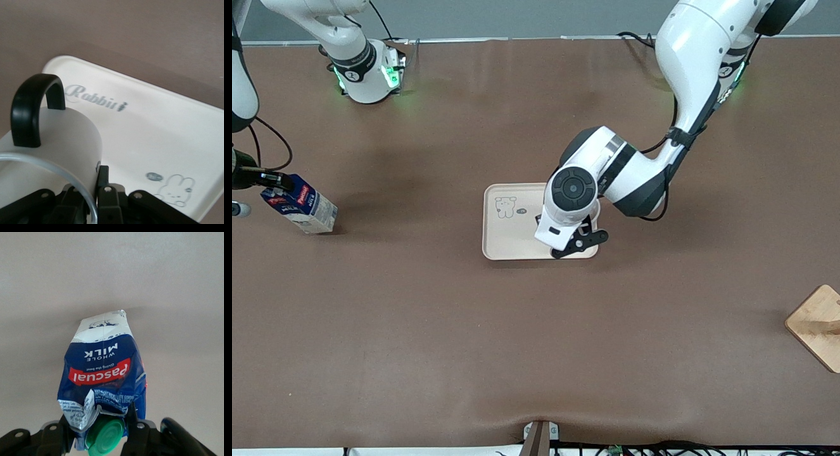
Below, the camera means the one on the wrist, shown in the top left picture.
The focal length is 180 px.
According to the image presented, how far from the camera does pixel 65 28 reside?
0.22 meters

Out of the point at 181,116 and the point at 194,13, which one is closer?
the point at 194,13

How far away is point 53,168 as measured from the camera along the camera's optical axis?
0.344ft

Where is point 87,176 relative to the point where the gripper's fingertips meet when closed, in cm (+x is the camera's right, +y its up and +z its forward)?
(-0.3, 2.1, -4.3)

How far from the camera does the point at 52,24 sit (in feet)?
0.72

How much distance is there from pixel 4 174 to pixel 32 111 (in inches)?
3.54

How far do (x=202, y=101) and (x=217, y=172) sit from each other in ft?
0.40

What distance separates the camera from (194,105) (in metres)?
0.24

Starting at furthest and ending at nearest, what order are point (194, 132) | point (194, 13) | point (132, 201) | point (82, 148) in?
point (194, 132) → point (194, 13) → point (82, 148) → point (132, 201)

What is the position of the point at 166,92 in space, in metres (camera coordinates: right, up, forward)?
(0.072, 0.026, 0.241)

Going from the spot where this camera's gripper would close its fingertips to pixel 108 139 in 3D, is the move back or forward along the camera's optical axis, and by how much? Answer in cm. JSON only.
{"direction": "forward", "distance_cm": 10.9}

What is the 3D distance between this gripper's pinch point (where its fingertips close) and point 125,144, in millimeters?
117

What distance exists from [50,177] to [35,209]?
0.09 m

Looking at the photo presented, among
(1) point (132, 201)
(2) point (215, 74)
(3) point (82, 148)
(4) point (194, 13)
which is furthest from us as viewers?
(2) point (215, 74)

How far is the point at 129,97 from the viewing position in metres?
0.25

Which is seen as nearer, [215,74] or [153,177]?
[215,74]

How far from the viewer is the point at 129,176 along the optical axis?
29.5 cm

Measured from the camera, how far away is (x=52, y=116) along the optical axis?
0.15 meters

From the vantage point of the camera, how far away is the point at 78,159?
0.12m

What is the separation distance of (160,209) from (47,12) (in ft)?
0.77

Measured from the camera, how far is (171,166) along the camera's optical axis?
0.28m

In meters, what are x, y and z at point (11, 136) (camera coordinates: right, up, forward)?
(-0.068, -0.016, 0.119)

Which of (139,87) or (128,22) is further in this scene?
(139,87)

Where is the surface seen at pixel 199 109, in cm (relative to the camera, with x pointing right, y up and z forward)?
(11.8, 0.3, 24.7)

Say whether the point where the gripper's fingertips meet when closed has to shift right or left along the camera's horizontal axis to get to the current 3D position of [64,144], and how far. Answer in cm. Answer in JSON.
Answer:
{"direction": "left", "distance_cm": 1.9}

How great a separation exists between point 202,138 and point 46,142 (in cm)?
22.7

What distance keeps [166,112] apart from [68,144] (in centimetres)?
16.5
